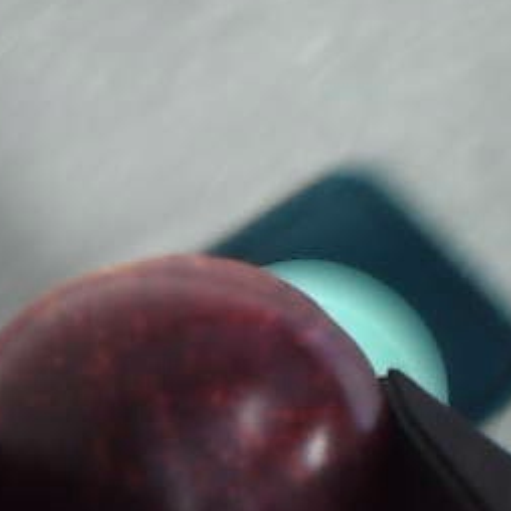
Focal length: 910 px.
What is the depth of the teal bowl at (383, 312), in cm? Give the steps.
Actual span: about 10.3 cm
Edges: (310, 260), (449, 394)
Apparent span = sqrt((449 - 310)^2 + (394 - 260)^2) = 193 px
Depth = focal length * actual span / apparent span = 910 * 10.3 / 193 = 48.6 cm
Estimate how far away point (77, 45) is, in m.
0.591
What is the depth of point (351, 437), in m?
0.099
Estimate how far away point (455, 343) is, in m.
0.506
